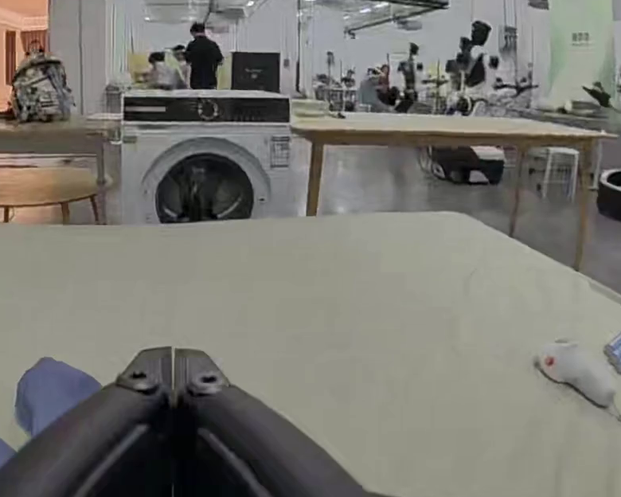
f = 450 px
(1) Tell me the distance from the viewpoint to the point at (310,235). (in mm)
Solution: 1018 mm
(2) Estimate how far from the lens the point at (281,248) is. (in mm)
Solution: 929 mm
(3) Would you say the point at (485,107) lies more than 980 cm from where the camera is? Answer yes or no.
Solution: No
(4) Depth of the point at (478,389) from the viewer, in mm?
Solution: 535 mm
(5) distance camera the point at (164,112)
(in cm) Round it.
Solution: 139 cm
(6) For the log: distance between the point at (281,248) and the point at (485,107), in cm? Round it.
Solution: 396 cm
